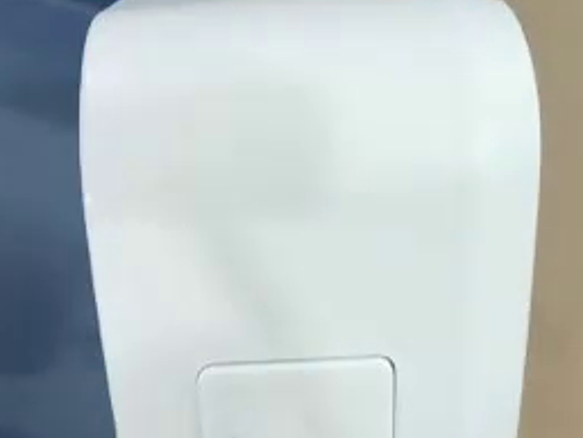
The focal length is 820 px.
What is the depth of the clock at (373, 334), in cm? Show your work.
Actual size: about 4.7 cm
Edges: (104, 356), (527, 323)
Apparent size = sqrt((527 - 104)^2 + (356 - 323)^2) = 424 px
Depth = focal length * actual size / apparent size = 820 * 4.7 / 424 = 9.1 cm
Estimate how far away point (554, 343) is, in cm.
32.1
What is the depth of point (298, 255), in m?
0.084
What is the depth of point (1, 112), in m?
0.327
